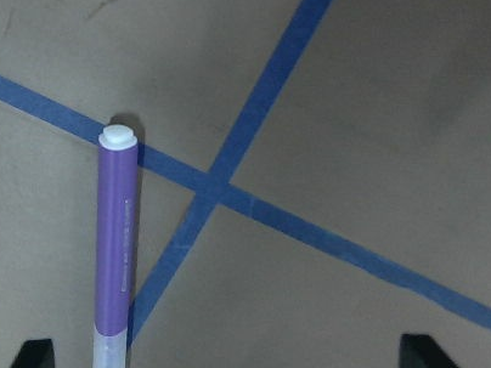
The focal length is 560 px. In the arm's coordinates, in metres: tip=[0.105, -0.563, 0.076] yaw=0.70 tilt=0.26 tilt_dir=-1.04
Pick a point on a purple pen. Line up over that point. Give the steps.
Purple pen: at (118, 151)
Going straight down, the gripper lands at: (218, 204)
Offset right in the picture ≈ -0.039 m
Offset up in the picture ≈ 0.031 m
Picture right, in the arm's axes = (cos(yaw), sin(yaw)) = (cos(0.70), sin(0.70)) = (0.765, 0.644)
Picture up, in the arm's axes = (-sin(yaw), cos(yaw)) = (-0.644, 0.765)
Move = offset right · picture right + offset up · picture up = -0.039 · (0.765, 0.644) + 0.031 · (-0.644, 0.765) = (-0.050, -0.001) m
Target = tip + move = (0.105, -0.563) + (-0.050, -0.001) = (0.055, -0.564) m
Length of the move = √((-0.050)² + (-0.001)²) = 0.050 m
Lined up already (within 0.02 m)? 0.050 ≥ 0.02, so no
